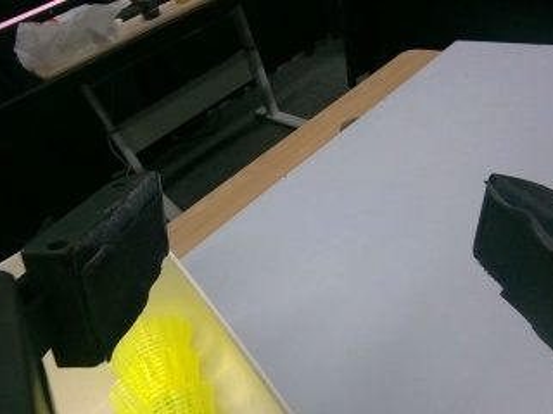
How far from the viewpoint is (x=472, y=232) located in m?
0.323

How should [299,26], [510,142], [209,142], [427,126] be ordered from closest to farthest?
[510,142] < [427,126] < [209,142] < [299,26]

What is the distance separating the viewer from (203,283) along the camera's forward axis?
0.378 m

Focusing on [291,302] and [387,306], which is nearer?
[387,306]

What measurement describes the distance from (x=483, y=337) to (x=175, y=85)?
1748mm

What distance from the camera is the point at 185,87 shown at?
1710mm

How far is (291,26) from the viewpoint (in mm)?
2183

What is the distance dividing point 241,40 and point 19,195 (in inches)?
43.43

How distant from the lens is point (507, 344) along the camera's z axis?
0.809 ft

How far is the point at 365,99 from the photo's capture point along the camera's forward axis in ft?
1.945

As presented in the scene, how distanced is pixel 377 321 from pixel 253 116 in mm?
1920

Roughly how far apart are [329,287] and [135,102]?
1613 mm

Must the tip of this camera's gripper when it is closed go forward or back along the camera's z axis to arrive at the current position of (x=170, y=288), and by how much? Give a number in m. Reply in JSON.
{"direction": "forward", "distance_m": 0.173}

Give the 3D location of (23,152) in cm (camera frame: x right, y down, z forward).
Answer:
(-88.5, -19.1, 134.2)

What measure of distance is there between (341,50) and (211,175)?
126.8 cm

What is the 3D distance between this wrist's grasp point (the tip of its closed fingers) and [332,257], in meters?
0.245

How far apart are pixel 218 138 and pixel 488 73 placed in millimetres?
1654

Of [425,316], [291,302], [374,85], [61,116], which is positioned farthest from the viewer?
[61,116]

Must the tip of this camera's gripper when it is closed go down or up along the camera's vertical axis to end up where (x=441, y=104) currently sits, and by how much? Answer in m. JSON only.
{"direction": "up", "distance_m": 0.143}

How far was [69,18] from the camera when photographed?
40.65 inches

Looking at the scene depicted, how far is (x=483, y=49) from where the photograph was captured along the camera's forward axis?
0.564 metres

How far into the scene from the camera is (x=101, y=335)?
71mm

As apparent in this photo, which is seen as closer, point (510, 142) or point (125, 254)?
point (125, 254)

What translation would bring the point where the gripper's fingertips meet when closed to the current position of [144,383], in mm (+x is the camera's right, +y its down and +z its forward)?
(-105, 113, 144)

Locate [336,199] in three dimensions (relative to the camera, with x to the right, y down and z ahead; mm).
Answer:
(66, -9, 411)

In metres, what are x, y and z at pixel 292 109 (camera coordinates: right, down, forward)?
(0.089, -0.519, 1.987)

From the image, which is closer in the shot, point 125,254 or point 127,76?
point 125,254
